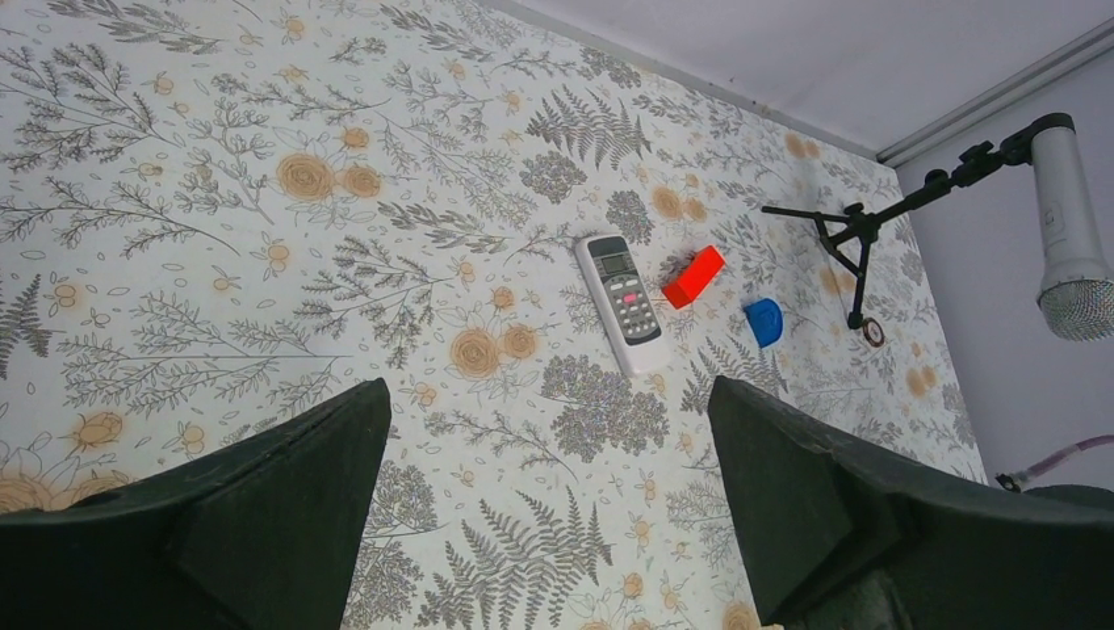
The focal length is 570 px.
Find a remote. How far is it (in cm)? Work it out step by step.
Position in the image: (616, 288)
Endpoints: (596, 237), (650, 371)
Apparent size = √((650 - 596)² + (371 - 237)²) = 144 px
Actual size ≈ 13.1 cm
Distance from the camera = focal length · actual size / apparent size = 570 · 13.1 / 144 = 51.9 cm
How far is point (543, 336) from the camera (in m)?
0.476
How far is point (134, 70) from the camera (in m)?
0.383
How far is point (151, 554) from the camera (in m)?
0.062
